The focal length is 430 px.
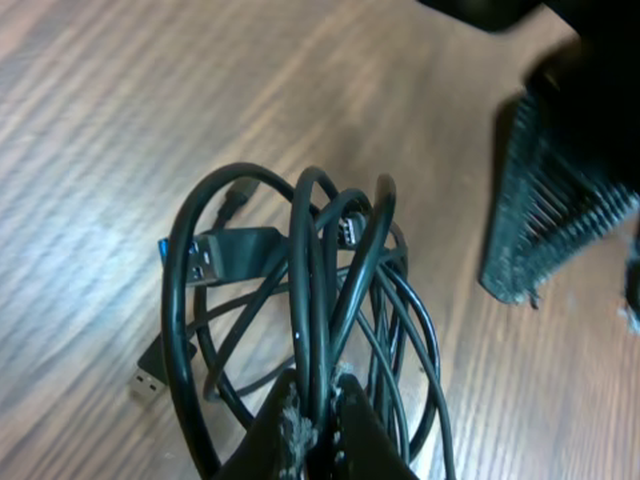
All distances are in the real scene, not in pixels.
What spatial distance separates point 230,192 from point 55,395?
4.54 inches

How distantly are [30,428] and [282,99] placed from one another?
0.199 m

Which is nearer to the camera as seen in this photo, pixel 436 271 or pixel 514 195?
pixel 514 195

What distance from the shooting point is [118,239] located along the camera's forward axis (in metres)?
0.197

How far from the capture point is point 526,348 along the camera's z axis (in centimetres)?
28.3

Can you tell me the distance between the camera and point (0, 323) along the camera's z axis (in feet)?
0.563

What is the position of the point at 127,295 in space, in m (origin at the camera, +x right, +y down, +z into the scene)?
(-0.085, 0.025, 0.193)

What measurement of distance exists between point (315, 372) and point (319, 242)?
0.029 m

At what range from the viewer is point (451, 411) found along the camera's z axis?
9.74 inches

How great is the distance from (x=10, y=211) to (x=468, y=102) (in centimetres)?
29.4

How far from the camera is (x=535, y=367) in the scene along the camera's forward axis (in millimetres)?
282

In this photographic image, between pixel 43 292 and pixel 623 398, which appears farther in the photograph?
pixel 623 398

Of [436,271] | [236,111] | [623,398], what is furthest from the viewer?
[623,398]

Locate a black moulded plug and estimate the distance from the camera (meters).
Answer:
(219,254), 0.133 meters

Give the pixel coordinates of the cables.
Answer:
(298, 288)

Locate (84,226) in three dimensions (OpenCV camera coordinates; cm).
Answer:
(-10.4, -0.6, 19.3)

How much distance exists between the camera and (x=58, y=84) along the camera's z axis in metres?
0.204

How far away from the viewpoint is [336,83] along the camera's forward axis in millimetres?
274

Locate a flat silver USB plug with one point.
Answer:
[146,382]

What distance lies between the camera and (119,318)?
0.189 metres
